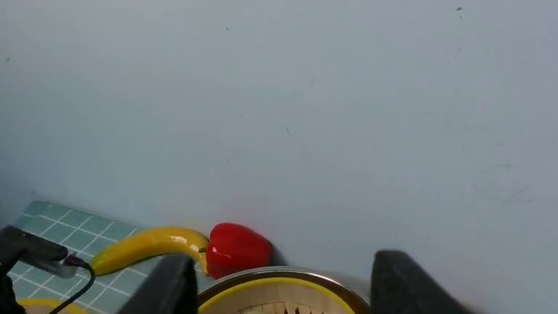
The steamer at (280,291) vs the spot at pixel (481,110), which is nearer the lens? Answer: The spot at pixel (481,110)
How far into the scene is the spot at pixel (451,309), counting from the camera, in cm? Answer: 9.7 cm
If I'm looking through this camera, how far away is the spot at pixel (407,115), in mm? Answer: 686 mm
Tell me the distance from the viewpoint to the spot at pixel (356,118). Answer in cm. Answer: 71.9 cm
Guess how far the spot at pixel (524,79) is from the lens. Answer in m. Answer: 0.605 m
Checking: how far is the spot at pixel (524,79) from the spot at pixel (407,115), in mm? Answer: 123 mm
